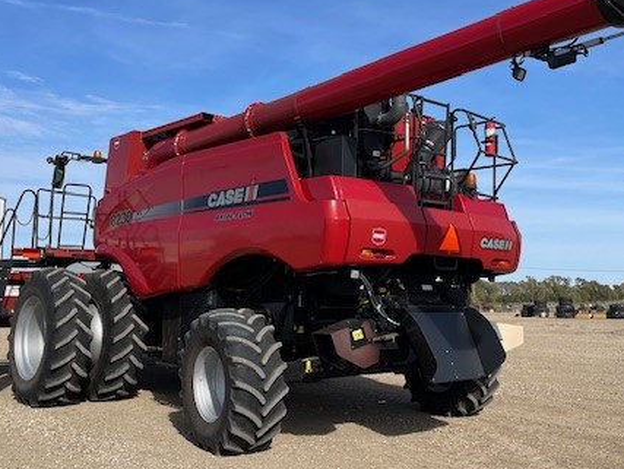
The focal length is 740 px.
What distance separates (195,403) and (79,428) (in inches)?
49.0

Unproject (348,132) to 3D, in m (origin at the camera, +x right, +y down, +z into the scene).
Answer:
(0.35, -0.97, 6.96)

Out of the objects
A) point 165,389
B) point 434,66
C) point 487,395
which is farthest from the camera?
point 165,389

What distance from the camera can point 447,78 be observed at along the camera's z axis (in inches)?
222

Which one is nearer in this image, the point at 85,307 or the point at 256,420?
the point at 256,420

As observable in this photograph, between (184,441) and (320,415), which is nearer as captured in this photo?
(184,441)

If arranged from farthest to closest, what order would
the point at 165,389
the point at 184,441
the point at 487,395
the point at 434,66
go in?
the point at 165,389, the point at 487,395, the point at 184,441, the point at 434,66

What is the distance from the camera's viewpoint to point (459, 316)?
268 inches

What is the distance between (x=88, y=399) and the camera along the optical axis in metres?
8.46

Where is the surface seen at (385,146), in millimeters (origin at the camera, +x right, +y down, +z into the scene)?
(712, -855, 7167)

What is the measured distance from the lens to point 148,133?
9425mm

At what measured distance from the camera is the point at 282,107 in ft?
23.2

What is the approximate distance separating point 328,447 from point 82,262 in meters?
5.19

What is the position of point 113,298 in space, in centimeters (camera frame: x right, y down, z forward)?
(-216, 69, 822)

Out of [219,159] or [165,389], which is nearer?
[219,159]

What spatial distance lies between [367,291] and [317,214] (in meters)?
0.95

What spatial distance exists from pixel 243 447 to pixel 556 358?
36.1 ft

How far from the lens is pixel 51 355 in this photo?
26.3 ft

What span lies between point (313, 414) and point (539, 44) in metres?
4.72

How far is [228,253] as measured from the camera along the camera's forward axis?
6980mm

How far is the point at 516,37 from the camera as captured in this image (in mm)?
4973

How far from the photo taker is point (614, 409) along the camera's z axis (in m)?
8.76

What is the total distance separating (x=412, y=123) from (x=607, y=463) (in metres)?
3.51
